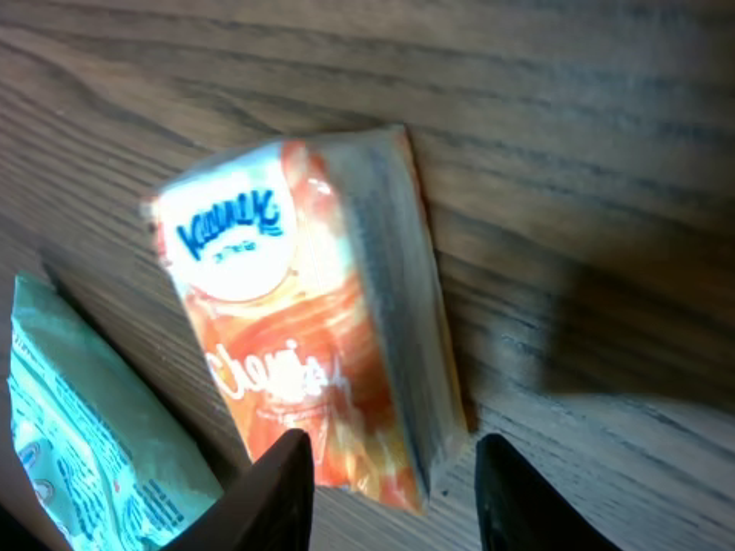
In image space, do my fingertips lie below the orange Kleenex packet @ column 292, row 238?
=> yes
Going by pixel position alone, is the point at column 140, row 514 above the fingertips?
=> no
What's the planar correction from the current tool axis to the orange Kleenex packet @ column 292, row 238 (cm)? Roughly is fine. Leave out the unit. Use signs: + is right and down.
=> -2, -4
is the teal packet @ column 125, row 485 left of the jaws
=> yes
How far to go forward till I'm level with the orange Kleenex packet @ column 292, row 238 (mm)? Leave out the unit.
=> 9
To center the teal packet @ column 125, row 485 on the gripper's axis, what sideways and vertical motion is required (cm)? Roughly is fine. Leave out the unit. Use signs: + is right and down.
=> -9, 6
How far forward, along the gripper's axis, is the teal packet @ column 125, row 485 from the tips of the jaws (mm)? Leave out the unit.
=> 47
